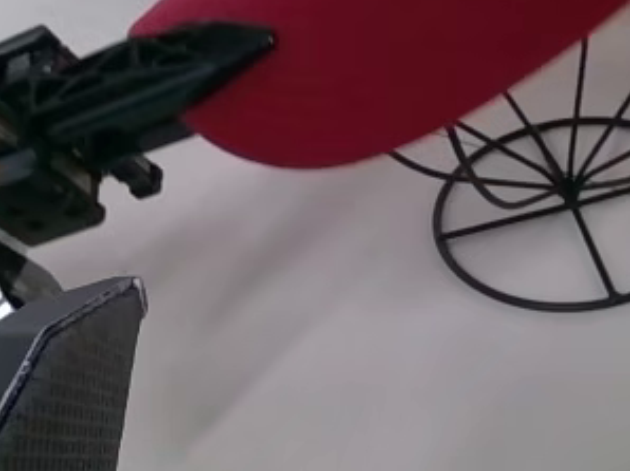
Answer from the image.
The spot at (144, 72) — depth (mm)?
around 258 millimeters
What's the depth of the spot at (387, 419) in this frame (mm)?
around 329 millimeters
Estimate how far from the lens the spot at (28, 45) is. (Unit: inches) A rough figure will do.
around 11 inches
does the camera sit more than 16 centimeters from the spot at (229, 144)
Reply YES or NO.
YES
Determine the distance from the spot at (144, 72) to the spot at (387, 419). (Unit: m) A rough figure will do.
around 0.16 meters
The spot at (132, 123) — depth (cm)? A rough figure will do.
around 27 centimeters
